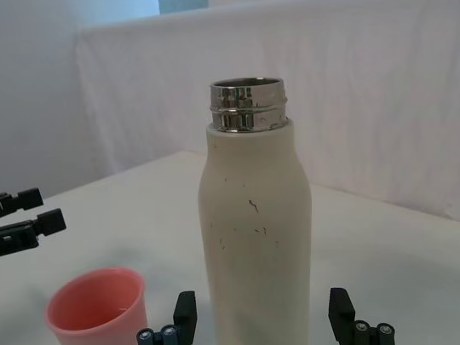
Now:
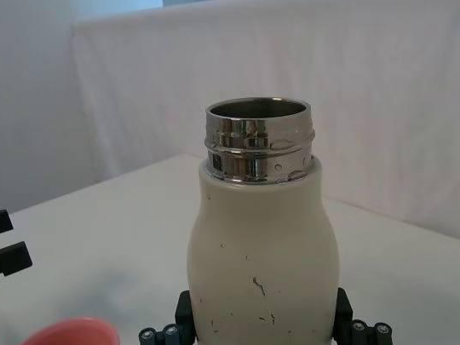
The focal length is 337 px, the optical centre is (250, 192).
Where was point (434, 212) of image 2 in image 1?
[410, 191]
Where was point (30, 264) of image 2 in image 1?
[64, 227]
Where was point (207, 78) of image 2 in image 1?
[204, 79]
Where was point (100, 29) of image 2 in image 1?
[103, 36]
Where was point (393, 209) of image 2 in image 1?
[375, 191]
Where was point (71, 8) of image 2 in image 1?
[73, 17]
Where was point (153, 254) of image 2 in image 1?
[160, 234]
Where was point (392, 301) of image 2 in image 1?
[371, 264]
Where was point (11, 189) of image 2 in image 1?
[19, 189]
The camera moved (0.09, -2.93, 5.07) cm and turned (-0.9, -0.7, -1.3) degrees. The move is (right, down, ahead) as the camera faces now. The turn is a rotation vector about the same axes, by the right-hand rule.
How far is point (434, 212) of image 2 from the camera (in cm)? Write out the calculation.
Same point in image 1: (410, 191)
Lens distortion: small
With the camera's turn undone = (410, 191) rotated by (0.9, 0.7, 1.3) degrees = (415, 189)
Parallax in y = 189 - 212 = -23 px
Pixels from centre = 189 - 192 = -3 px
Depth = (focal length * move down - pixels from centre * move ahead) / parallax = (337 * (-2.93) - (-3) * 5.07) / (-23) = (-987.41 - (-15.21)) / (-23) = -972.2 / (-23) = 42.3 cm
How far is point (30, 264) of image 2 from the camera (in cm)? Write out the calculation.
Same point in image 1: (64, 227)
Lens distortion: small
With the camera's turn undone = (64, 227) rotated by (0.9, 0.7, 1.3) degrees = (69, 217)
Parallax in y = 217 - 264 = -47 px
Pixels from centre = 217 - 192 = 25 px
Depth = (focal length * move down - pixels from centre * move ahead) / parallax = (337 * (-2.93) - 25 * 5.07) / (-47) = (-987.41 - 126.75) / (-47) = -1114.16 / (-47) = 23.7 cm
